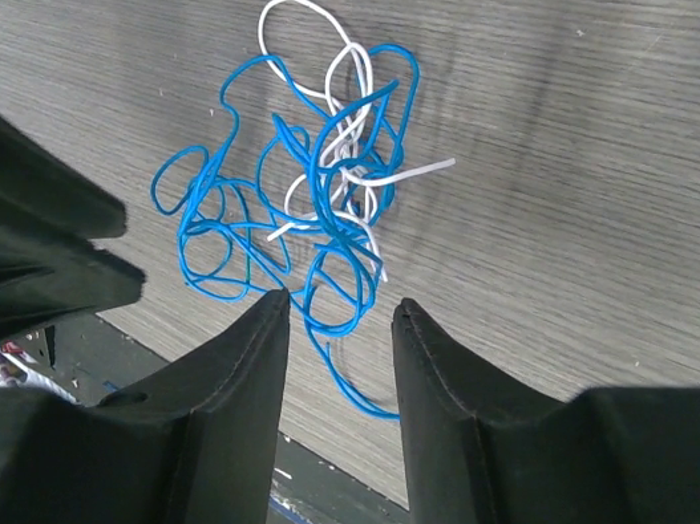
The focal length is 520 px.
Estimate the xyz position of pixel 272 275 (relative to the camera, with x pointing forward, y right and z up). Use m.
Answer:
(0.257, -0.038, -0.006)

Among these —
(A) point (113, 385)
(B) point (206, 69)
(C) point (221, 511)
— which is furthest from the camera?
(A) point (113, 385)

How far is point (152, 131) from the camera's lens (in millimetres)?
268

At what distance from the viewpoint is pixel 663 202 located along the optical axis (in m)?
0.156

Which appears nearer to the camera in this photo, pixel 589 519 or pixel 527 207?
pixel 589 519

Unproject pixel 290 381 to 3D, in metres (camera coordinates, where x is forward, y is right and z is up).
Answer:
(0.282, -0.032, -0.064)

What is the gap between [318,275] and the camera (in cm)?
24.2

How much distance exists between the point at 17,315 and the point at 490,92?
0.574 ft

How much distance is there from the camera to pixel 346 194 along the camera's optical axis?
212mm

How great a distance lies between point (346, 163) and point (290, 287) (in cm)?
8.2

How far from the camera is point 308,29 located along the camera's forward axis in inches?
7.80

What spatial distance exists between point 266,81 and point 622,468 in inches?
8.35

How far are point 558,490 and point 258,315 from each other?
0.092 meters

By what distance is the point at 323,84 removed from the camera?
204 millimetres

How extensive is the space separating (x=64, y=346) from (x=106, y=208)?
25.9 cm

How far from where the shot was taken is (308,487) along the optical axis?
309 millimetres

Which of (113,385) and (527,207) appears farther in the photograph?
(113,385)

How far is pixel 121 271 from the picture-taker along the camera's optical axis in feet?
0.601

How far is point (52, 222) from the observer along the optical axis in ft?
0.540

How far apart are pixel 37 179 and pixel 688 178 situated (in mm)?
211

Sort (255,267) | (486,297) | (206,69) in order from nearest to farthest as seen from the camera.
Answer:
(486,297) → (206,69) → (255,267)

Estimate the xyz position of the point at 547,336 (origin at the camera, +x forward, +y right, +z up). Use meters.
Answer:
(0.193, 0.073, -0.027)
